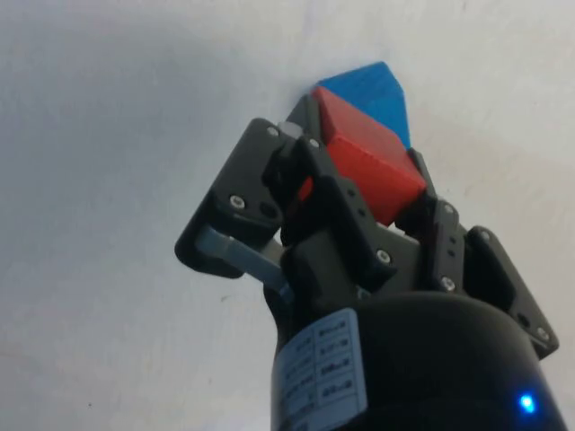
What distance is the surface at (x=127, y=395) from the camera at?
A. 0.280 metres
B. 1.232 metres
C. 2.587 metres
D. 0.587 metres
D
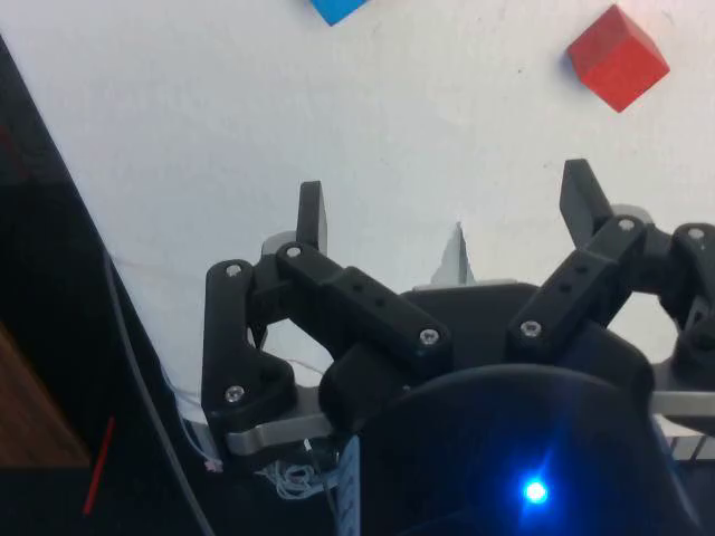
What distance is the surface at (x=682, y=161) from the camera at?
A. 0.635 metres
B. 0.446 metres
A
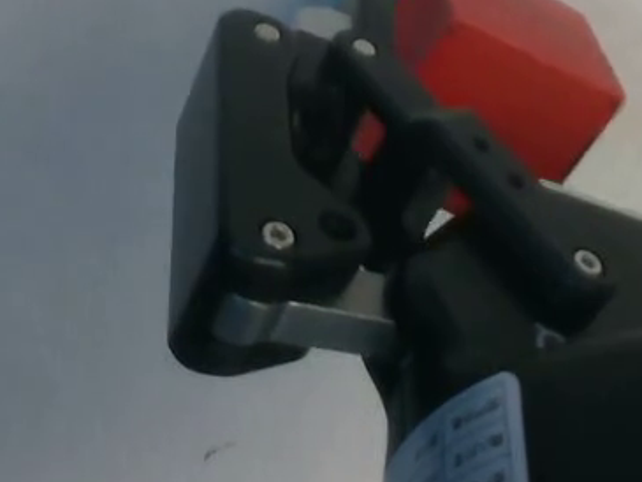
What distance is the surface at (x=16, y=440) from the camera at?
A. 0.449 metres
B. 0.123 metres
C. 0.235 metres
A
